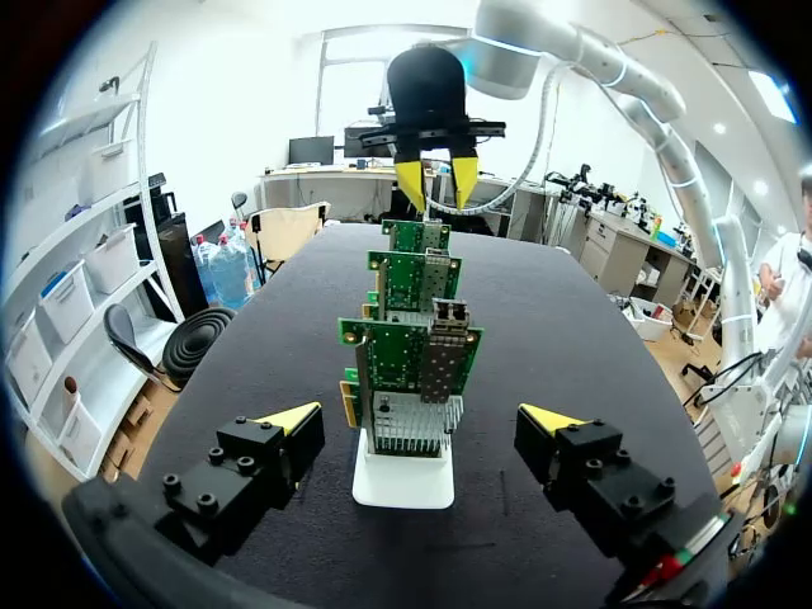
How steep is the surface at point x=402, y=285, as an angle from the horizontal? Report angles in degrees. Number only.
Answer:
89
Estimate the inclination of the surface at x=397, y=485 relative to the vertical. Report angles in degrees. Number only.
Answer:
84
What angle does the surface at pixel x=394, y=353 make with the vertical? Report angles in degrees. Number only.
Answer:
4
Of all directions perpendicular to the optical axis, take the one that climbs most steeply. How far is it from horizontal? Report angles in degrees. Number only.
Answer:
56
